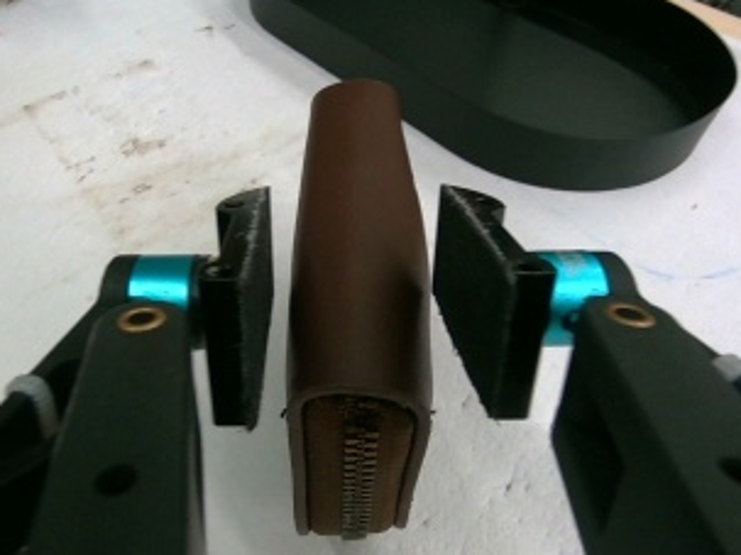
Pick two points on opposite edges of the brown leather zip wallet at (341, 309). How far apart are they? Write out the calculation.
Real size ≈ 2.8 cm
Edge pixels: (292, 309), (429, 309)
Size in the image = 429 − 292 = 137 px
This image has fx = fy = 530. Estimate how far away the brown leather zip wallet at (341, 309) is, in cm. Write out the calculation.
Depth = focal length × real size / size in the image = 530 × 2.8 / 137 = 10.8 cm
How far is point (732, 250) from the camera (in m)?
0.21
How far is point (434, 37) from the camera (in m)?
0.32
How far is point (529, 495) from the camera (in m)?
0.15
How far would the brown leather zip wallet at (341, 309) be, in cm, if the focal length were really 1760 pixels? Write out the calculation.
Depth = focal length × real size / size in the image = 1760 × 2.8 / 137 = 36.0 cm
